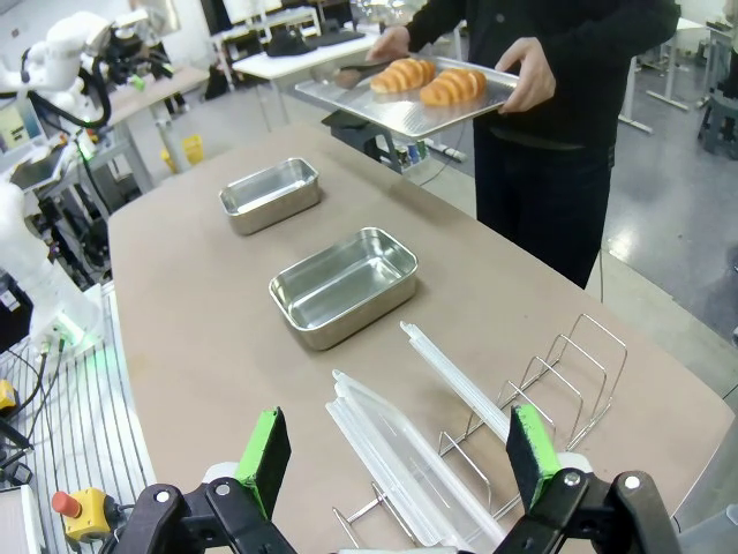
> What's the z-distance of the point at x=339, y=466 from the camera? Answer in centimeters. Leave out the unit.
41.8
> Is the point at x=288, y=277 nearer the camera than the point at x=702, y=188, or is it the reverse?
point at x=288, y=277
> Along the optical axis, what's the offset from the point at x=457, y=322 to the point at x=577, y=267? Answer in centimeters. Leave out the unit.
32.6
> What is the distance between the camera and the point at x=298, y=390? Answer in centimeters. Leave out the unit.
49.6
> the depth at the point at x=180, y=405? Answer in centimeters. Leave out the unit.
50.6
> Based on this photo, what's the distance between the point at x=457, y=322 and the point at x=288, y=277? Answer in centimeters. Leave out the unit.
23.9
